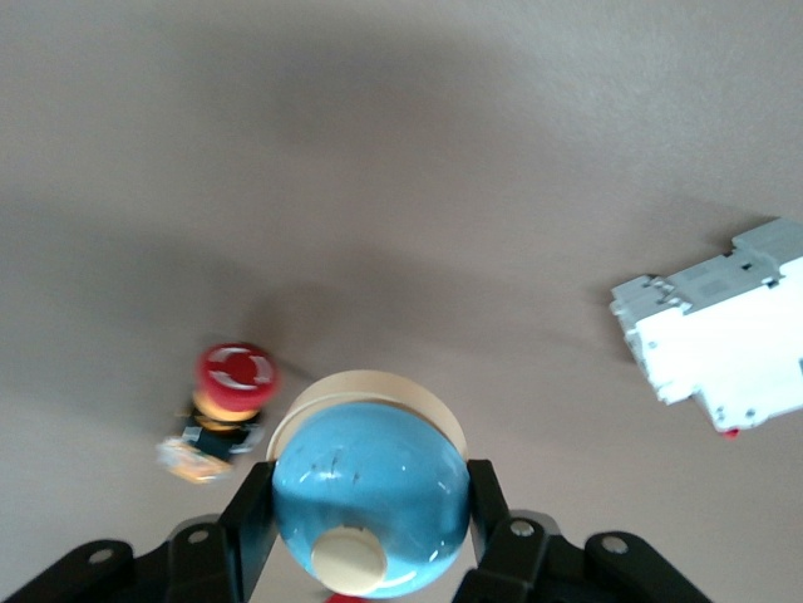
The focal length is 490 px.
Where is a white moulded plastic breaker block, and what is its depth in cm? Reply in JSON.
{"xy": [722, 327], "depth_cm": 18.4}
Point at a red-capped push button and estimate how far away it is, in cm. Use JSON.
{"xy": [226, 396], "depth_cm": 22.6}
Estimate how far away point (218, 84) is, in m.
0.20
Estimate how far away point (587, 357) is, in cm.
23.3
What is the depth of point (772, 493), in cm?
25.4
